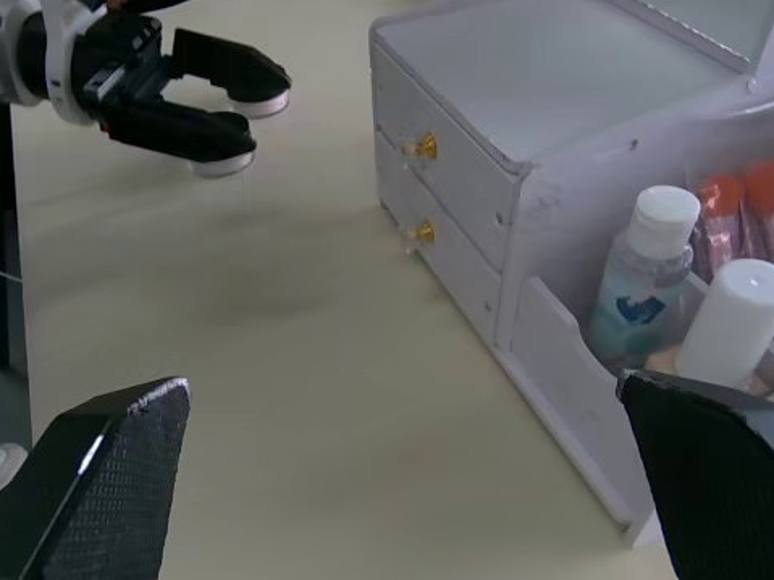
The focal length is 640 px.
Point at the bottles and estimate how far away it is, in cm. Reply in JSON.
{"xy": [645, 280], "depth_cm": 25.6}
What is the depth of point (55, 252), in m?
0.45
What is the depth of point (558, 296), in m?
0.31
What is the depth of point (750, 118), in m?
0.30
